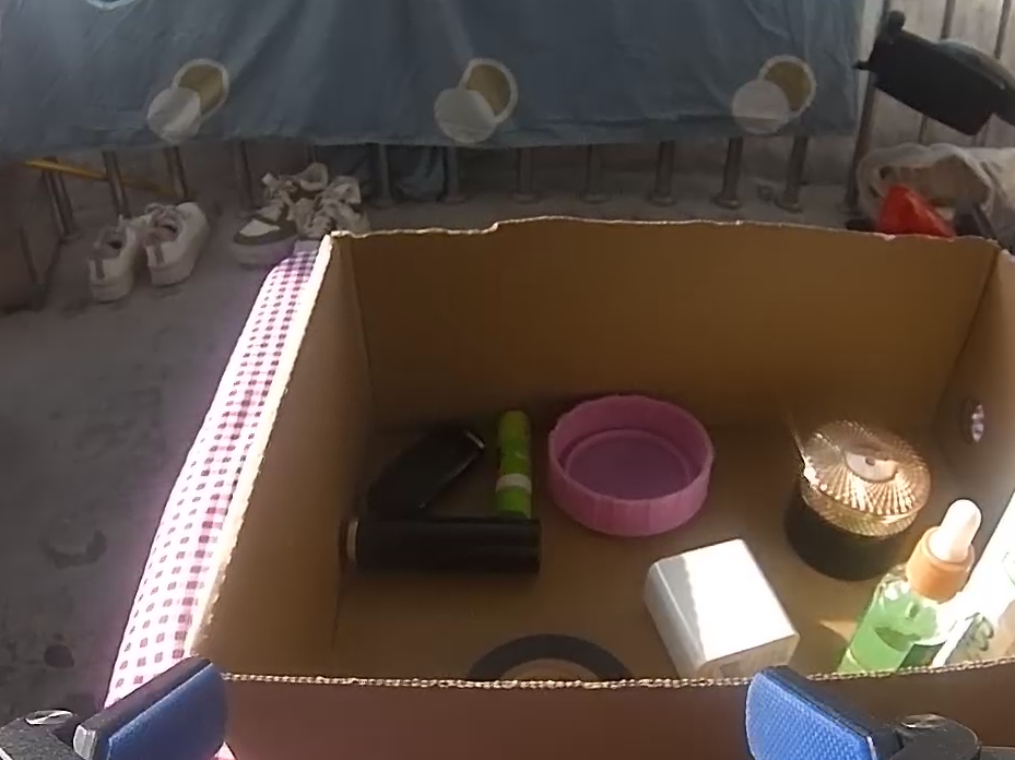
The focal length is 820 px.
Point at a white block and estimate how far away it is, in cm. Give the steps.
Position in the image: (717, 607)
Edges: (661, 639), (772, 589)
Size in pixels = sqrt((772 - 661)**2 + (639 - 589)**2) = 122 px
Real size ~ 4.4 cm
Distance = focal length * real size / size in pixels = 820 * 4.4 / 122 = 29.6 cm
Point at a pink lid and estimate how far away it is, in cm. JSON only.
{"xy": [633, 465], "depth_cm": 35.3}
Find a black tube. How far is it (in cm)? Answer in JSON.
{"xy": [447, 545], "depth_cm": 31.6}
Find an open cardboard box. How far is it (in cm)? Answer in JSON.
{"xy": [288, 436], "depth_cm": 24.7}
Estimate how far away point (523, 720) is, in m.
0.179
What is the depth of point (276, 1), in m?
1.237
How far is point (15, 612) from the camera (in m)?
0.869
